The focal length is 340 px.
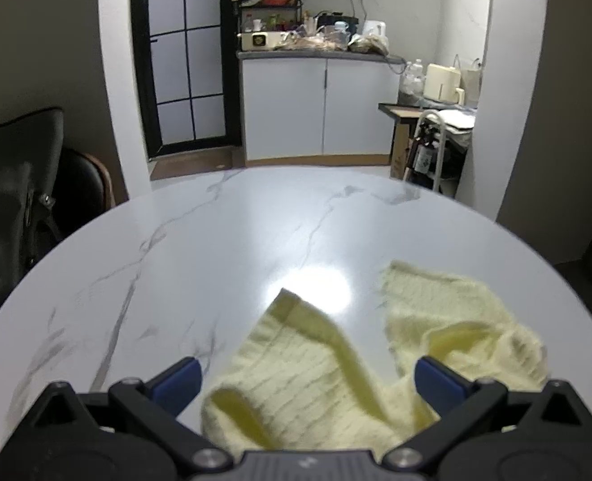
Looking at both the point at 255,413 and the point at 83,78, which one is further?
the point at 83,78

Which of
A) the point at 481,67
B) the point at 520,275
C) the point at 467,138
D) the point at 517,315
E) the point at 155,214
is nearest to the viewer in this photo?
the point at 517,315

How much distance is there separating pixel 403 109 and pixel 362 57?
1.699 ft

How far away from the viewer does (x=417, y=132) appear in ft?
4.117

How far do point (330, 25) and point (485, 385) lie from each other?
2276mm

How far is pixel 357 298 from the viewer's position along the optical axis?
24.1 centimetres

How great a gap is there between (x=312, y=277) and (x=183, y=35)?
2384 millimetres

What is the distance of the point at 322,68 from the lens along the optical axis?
5.794ft

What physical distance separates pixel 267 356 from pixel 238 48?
211.5 centimetres

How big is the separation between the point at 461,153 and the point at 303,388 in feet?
4.185

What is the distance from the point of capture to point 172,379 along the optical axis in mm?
112

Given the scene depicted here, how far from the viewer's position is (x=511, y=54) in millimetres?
789

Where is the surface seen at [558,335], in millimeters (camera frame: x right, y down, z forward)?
(220, 71, 202)

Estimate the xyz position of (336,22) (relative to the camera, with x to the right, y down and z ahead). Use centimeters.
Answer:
(24.1, -141.9, 178.0)

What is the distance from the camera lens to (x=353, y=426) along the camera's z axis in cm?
14.6

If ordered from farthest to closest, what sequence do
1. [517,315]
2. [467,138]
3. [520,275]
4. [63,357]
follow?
[467,138] > [520,275] > [517,315] > [63,357]

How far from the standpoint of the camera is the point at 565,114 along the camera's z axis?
0.809 m

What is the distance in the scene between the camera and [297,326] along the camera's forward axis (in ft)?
0.678

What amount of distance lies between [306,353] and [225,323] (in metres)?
0.063

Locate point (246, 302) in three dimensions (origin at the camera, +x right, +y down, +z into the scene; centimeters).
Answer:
(-3.6, 4.5, 23.7)

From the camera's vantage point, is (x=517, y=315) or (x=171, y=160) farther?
(x=171, y=160)

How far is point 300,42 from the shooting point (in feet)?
5.572
